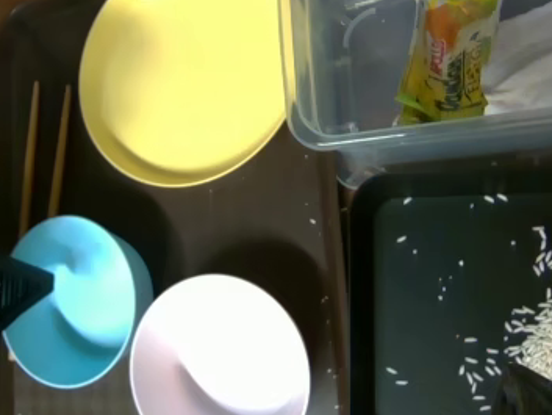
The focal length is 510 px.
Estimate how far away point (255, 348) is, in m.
0.344
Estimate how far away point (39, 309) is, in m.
0.399
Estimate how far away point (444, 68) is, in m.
0.265
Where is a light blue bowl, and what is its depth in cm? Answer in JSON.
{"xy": [69, 335], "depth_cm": 39.8}
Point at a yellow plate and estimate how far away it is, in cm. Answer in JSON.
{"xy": [180, 83], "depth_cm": 38.9}
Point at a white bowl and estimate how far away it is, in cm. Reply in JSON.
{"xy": [218, 357], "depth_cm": 35.5}
